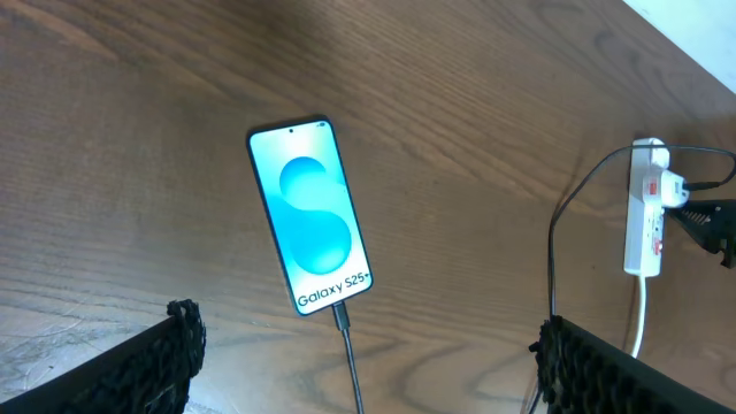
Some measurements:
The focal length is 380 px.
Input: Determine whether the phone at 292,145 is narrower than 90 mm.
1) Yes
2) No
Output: 1
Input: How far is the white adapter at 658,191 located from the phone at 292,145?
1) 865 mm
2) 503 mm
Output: 2
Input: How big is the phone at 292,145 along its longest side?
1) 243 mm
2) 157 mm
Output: 2
